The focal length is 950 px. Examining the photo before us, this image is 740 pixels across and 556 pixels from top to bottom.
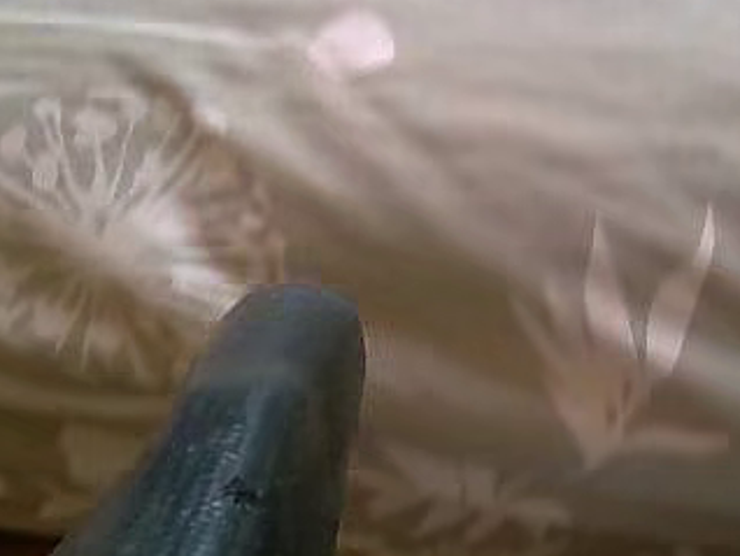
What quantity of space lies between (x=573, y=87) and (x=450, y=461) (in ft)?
0.355

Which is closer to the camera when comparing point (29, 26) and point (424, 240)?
point (424, 240)

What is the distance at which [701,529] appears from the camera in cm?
25.9

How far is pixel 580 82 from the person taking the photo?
0.759 ft

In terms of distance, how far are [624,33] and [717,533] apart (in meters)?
0.144

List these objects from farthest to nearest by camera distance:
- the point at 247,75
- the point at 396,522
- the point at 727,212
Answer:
the point at 396,522 → the point at 247,75 → the point at 727,212

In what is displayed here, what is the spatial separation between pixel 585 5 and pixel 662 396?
103mm

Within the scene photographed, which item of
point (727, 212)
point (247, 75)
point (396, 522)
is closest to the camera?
point (727, 212)

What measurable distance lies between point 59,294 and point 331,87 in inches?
3.60

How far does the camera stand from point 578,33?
23.6 cm

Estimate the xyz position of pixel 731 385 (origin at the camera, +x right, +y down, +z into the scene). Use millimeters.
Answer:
(87, 26, 218)

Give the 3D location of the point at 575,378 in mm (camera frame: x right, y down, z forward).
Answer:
(51, 25, 229)

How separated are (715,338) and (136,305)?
5.87 inches

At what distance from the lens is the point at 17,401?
0.291 metres

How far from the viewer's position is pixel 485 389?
0.779 feet

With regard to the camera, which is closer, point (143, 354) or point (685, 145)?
point (685, 145)

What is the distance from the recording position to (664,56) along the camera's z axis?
0.752 feet

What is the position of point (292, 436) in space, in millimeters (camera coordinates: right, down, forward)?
(-5, 12, 69)

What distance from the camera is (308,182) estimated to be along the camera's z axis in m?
0.242

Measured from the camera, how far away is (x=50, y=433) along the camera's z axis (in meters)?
0.307

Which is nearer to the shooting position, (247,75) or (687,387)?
(687,387)

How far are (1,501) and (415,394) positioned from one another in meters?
0.196

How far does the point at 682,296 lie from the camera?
217 millimetres
